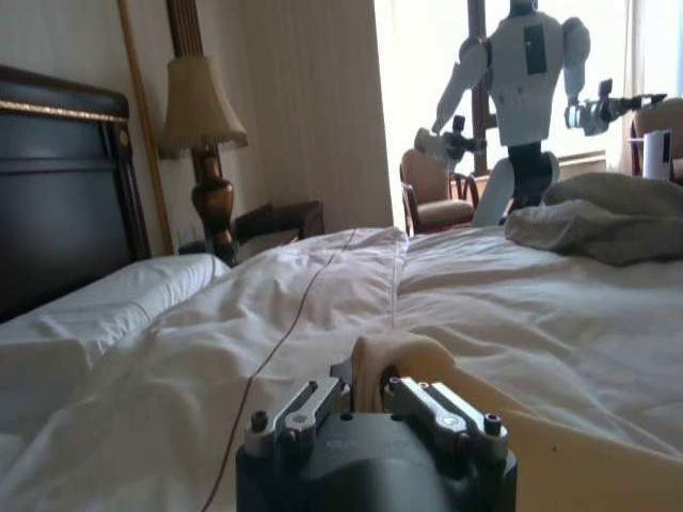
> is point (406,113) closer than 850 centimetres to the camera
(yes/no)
yes
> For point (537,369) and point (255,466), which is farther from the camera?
point (537,369)
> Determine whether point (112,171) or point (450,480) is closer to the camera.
point (450,480)
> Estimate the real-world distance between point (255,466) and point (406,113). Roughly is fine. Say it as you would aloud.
four hundred thirteen centimetres
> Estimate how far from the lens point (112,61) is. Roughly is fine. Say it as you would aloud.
one hundred forty-seven centimetres
